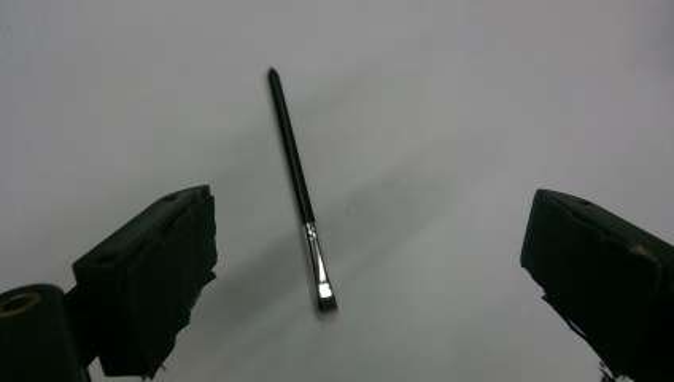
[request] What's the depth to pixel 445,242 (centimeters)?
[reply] About 20.7 centimeters from the camera.
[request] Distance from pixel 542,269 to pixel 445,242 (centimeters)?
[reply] About 12.5 centimeters.
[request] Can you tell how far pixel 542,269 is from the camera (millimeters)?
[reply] 84 millimeters, roughly.
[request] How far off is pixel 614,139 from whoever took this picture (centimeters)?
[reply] 24.3 centimeters.
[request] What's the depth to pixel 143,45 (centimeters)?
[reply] Approximately 21.7 centimeters.
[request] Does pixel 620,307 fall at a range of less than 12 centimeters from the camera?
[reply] Yes
